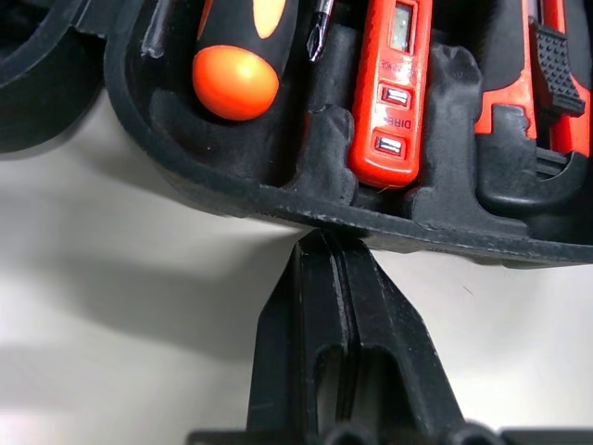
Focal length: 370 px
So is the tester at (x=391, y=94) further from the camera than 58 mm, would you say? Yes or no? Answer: yes
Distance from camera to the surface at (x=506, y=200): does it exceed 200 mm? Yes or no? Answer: no
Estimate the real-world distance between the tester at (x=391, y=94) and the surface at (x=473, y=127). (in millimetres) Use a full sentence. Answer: Going straight from the tester at (x=391, y=94) to the surface at (x=473, y=127) covers 27 mm.
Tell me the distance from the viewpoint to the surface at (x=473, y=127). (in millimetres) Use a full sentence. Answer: By my estimate, the surface at (x=473, y=127) is 105 mm from the camera.
